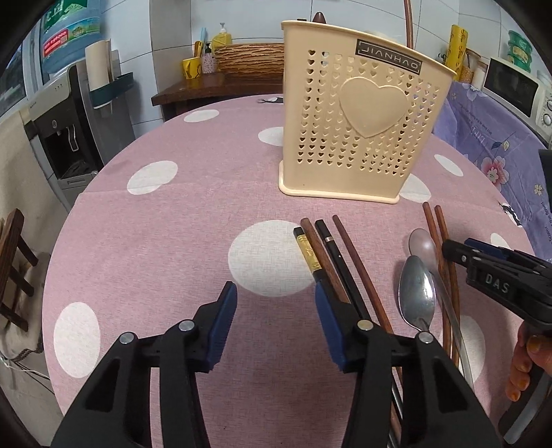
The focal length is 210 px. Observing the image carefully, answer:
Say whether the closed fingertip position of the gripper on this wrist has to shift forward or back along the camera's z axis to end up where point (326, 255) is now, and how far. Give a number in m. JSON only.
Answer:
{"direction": "forward", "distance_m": 0.023}

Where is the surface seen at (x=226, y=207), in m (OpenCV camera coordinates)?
(-0.046, -0.022, 0.189)

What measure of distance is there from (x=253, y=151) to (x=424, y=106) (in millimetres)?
202

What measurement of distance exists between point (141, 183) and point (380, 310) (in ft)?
0.899

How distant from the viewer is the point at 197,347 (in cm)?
6.6

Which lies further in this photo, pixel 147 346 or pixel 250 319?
pixel 250 319

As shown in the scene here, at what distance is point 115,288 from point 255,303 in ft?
0.379

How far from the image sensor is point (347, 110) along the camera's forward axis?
130mm

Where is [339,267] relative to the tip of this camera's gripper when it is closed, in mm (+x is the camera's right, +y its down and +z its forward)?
(46, -9, 17)

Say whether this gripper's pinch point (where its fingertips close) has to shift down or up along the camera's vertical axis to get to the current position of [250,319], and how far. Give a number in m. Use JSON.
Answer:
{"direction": "down", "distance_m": 0.022}

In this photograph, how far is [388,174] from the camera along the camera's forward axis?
176 mm

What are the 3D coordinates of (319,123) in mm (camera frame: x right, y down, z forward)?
(33, -81, 143)

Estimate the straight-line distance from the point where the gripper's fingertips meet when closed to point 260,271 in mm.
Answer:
23

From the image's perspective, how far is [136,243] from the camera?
159 mm

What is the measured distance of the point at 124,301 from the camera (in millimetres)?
124

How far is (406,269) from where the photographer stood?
13.4 cm

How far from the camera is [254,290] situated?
13.9cm

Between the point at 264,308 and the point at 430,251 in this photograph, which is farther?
the point at 430,251

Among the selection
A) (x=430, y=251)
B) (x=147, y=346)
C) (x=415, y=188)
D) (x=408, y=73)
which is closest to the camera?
(x=147, y=346)

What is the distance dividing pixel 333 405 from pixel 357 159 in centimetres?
18.6

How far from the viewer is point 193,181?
0.213 metres

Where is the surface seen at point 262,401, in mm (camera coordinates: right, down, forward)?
(-8, 98, 93)

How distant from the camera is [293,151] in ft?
0.546

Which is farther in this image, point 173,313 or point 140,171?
point 140,171

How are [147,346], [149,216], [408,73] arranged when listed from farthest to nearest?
[149,216] > [408,73] > [147,346]

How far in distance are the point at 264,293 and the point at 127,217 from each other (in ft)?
0.529

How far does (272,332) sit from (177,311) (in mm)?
65
